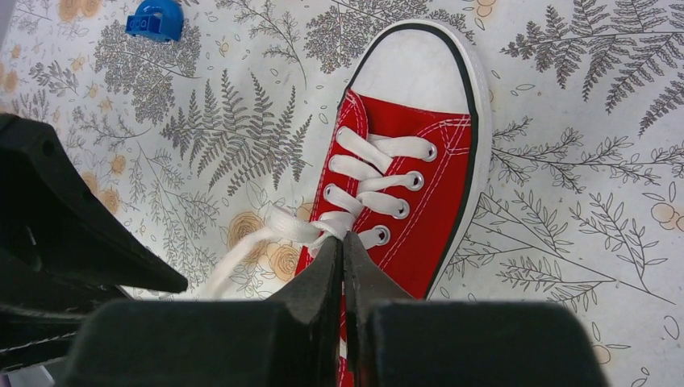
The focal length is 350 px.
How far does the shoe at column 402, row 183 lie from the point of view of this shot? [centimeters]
17.2cm.
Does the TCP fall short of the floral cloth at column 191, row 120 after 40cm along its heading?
No.
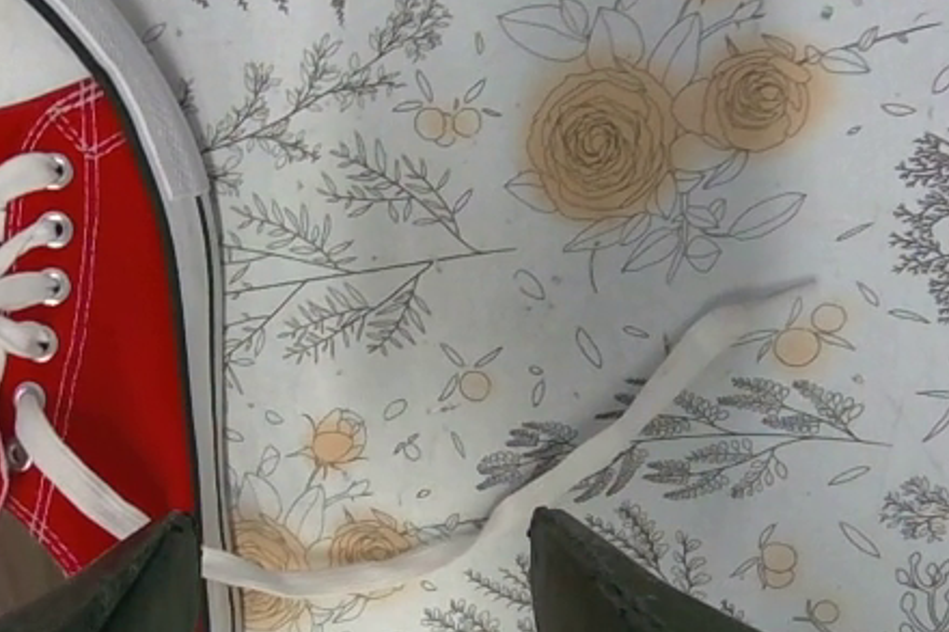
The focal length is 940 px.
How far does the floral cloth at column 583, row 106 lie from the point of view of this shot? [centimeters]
25.8cm.
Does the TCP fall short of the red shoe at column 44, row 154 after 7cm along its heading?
Yes.
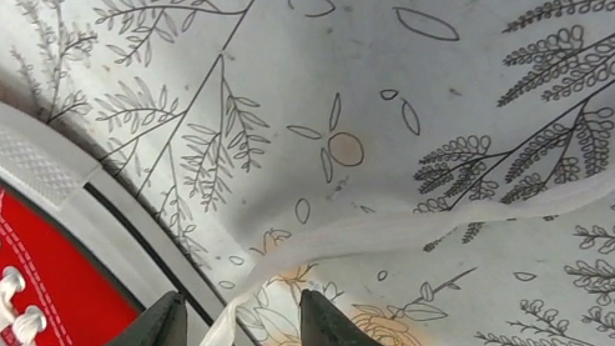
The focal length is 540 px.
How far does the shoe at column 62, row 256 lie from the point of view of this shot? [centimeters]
17.8cm.
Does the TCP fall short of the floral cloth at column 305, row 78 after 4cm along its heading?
No.
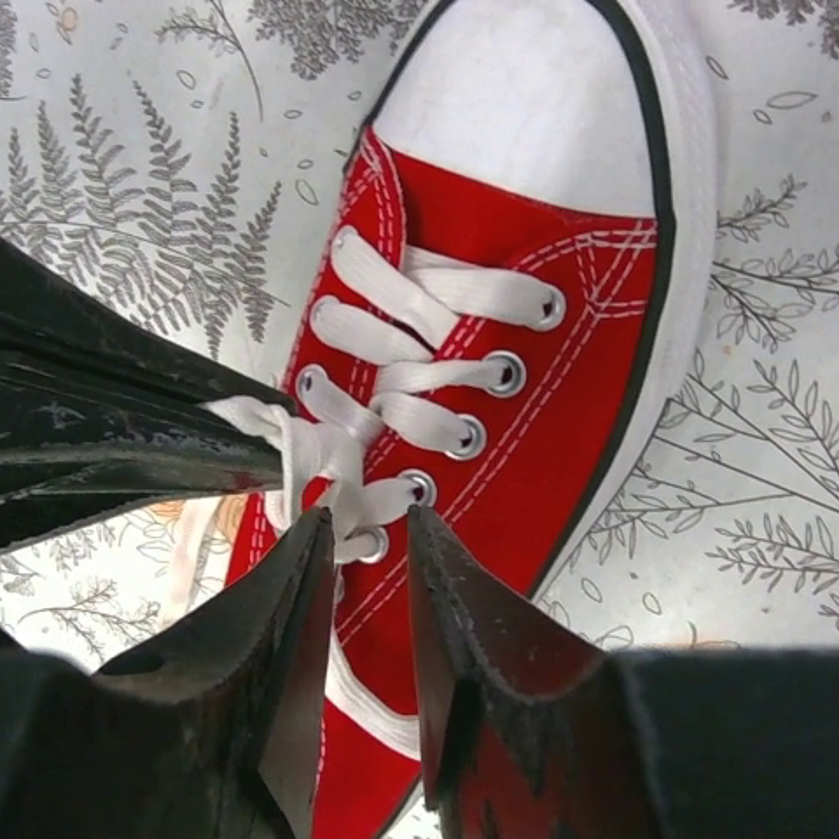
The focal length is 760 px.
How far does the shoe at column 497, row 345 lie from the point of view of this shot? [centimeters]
16.1cm.
